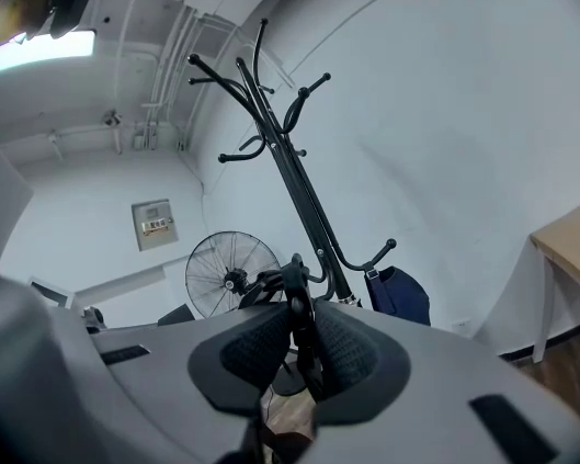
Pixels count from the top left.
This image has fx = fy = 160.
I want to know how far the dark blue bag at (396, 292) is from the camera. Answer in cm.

about 28.5 centimetres

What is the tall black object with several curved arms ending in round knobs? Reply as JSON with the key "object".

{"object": "coat rack"}

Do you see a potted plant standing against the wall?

No, I don't see a potted plant there.

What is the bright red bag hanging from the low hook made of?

The bag there is dark blue, not red.

